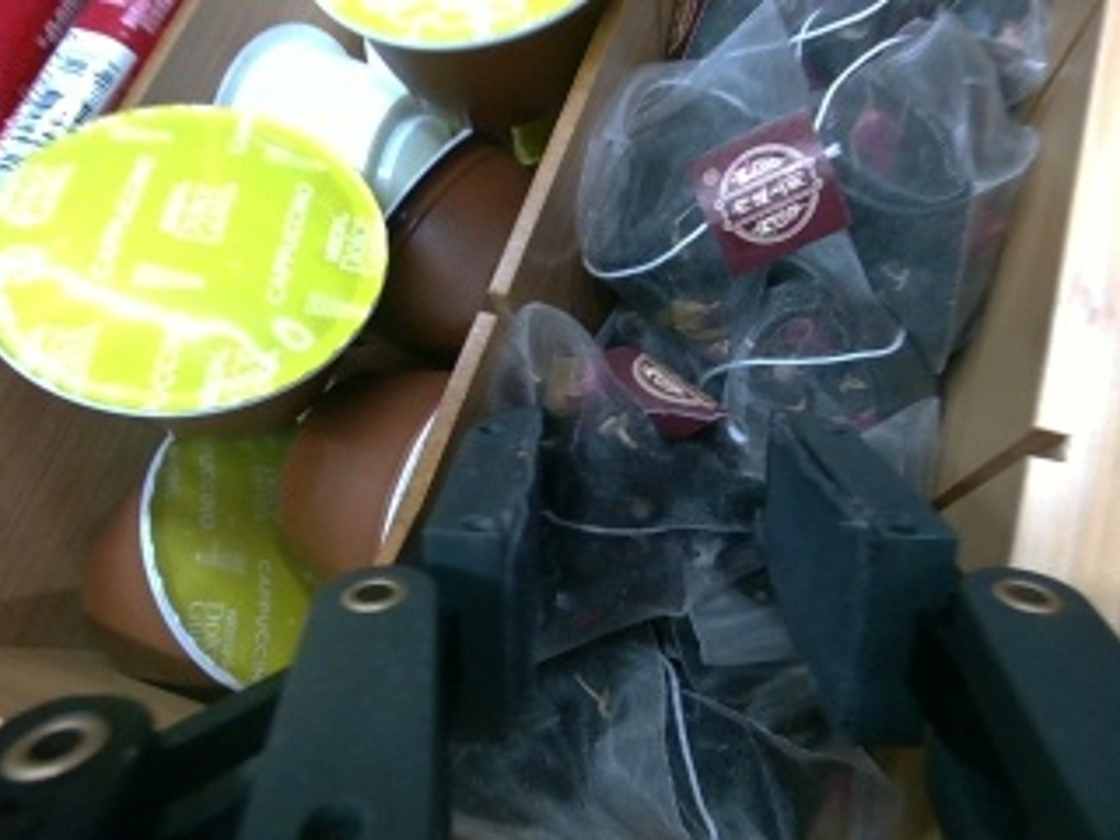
> dist the cup @ (295, 78) to the tea bag @ (936, 155)?
Straight line: 11.4 cm.
> Measure the width of the tea bag @ (936, 155) from the image.
It's about 3.1 cm across.
> How far is the tea bag @ (936, 155) from me, looking through this camera?
Estimated at 11.2 cm.
